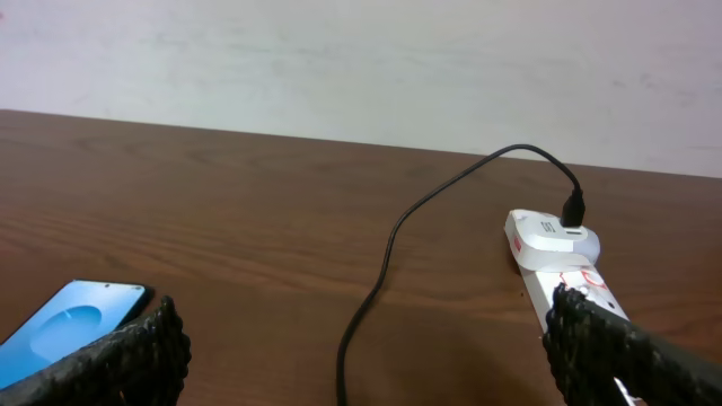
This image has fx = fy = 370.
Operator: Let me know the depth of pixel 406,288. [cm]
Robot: That's 34.2 centimeters.
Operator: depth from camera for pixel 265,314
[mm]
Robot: I'd estimate 308 millimeters.
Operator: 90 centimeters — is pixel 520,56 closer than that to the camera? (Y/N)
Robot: Y
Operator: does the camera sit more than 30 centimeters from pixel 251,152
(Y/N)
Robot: Y
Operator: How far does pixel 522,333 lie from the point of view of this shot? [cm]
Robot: Depth: 30.3 centimeters.
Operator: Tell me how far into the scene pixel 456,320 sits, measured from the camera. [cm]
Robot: It's roughly 31.2 centimeters from the lens.
